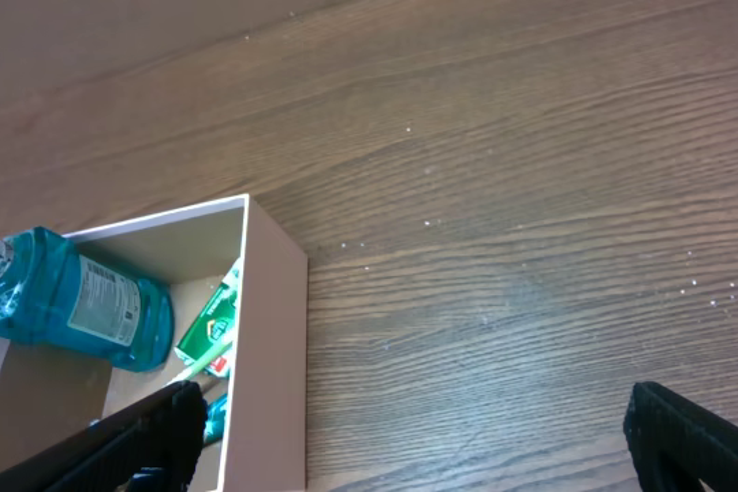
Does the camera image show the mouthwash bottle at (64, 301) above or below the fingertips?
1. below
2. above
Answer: 2. above
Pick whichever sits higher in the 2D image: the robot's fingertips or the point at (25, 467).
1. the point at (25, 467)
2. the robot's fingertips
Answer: 2. the robot's fingertips
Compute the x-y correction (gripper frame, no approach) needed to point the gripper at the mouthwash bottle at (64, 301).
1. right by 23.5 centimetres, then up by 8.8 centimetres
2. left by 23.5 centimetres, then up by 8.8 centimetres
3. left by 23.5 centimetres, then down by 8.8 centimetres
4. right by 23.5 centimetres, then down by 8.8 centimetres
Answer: 3. left by 23.5 centimetres, then down by 8.8 centimetres
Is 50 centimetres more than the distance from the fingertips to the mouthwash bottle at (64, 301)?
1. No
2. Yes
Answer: 2. Yes
